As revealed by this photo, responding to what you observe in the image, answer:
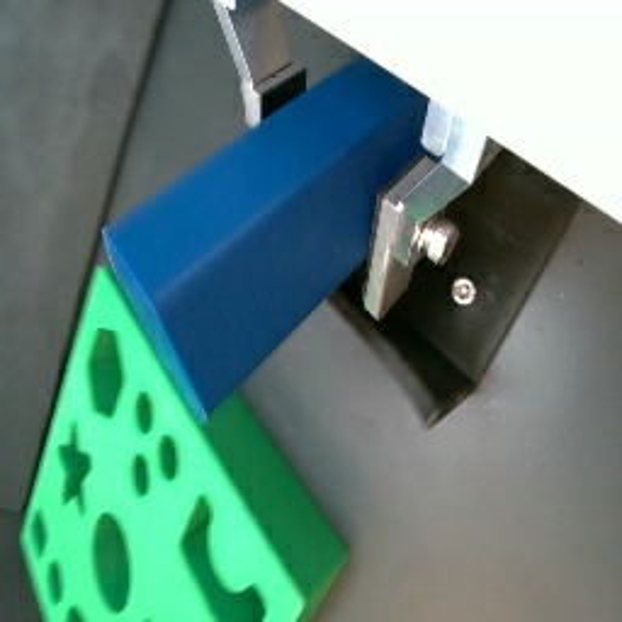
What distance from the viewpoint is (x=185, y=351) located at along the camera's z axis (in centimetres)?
10.0

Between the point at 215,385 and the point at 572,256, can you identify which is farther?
the point at 572,256

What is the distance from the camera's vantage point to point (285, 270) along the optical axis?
115 millimetres

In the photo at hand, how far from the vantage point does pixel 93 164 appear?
348 millimetres

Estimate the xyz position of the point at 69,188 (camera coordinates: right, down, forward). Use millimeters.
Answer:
(-219, -88, 351)

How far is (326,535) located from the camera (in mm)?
220

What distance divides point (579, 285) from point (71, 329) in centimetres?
43.3

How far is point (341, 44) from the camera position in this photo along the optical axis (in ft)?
0.76

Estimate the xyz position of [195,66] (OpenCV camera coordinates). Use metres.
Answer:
(-0.087, -0.149, 0.304)

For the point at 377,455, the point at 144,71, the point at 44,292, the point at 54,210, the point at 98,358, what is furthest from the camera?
the point at 44,292

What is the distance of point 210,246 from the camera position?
9.8 centimetres

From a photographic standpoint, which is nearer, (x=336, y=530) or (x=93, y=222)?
(x=336, y=530)

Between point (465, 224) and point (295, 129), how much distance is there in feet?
0.33

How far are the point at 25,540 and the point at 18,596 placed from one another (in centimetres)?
10.1

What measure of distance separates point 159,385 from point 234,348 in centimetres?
15.2

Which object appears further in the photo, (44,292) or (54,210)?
(44,292)

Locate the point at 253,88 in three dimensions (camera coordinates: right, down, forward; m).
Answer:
(-0.019, -0.064, 0.144)

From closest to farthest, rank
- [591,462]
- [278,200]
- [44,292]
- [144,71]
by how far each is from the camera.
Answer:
[278,200]
[591,462]
[144,71]
[44,292]

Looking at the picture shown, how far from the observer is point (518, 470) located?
17.4cm

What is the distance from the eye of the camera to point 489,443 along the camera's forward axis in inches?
7.15

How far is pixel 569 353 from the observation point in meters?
0.16

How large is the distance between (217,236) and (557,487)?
0.17m

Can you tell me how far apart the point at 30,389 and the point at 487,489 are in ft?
1.47
